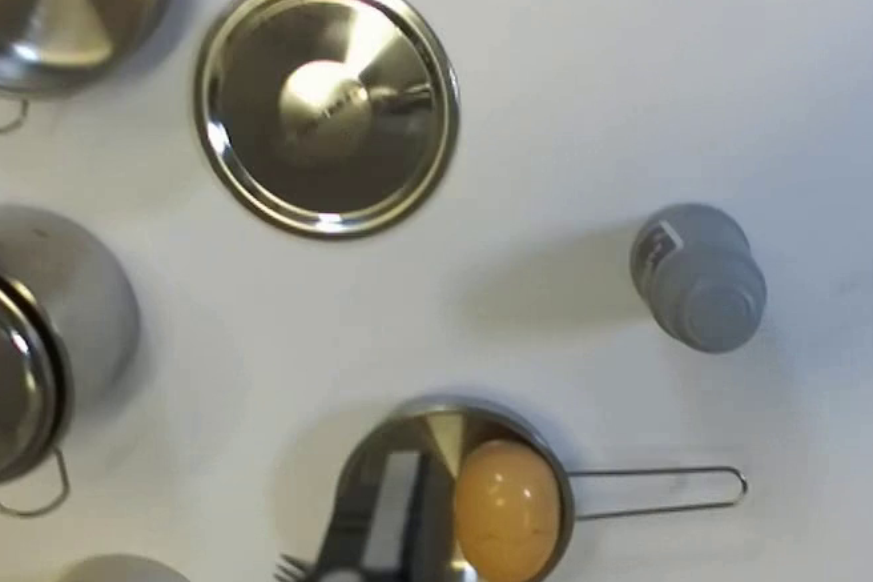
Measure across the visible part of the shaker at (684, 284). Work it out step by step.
True size ≈ 3.8 cm
Edges: (645, 302), (751, 255)
Apparent size = √((751 − 645)² + (302 − 255)²) = 116 px
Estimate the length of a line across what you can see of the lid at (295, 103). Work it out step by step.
True size ≈ 9.7 cm
Edges: (197, 103), (457, 103)
Apparent size = 457 − 197 = 260 px
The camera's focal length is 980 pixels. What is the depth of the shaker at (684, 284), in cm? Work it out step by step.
Distance from the camera = focal length × true size / apparent size = 980 × 3.8 / 116 = 32.1 cm
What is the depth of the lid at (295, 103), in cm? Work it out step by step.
Distance from the camera = focal length × true size / apparent size = 980 × 9.7 / 260 = 36.6 cm
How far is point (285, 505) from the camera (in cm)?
43.4
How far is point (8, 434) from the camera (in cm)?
34.0
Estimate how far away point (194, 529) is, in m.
0.441
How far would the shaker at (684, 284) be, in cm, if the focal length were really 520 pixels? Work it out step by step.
Distance from the camera = focal length × true size / apparent size = 520 × 3.8 / 116 = 17.0 cm
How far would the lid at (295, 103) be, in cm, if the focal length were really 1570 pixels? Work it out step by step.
Distance from the camera = focal length × true size / apparent size = 1570 × 9.7 / 260 = 58.6 cm
